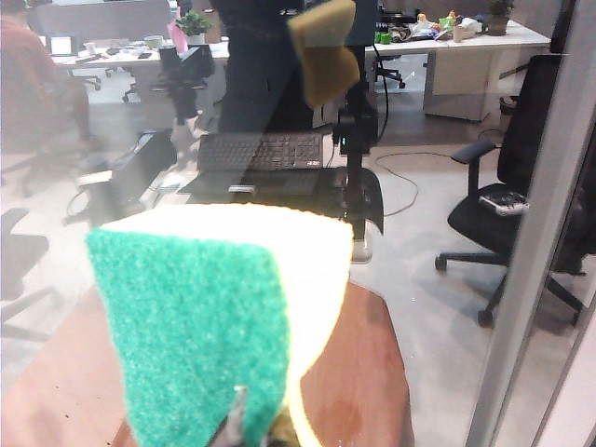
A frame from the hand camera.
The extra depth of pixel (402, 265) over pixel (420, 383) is 1.9 ft.
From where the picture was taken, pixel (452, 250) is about 7.5 ft away.
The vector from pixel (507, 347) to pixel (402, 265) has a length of 5.9 ft.
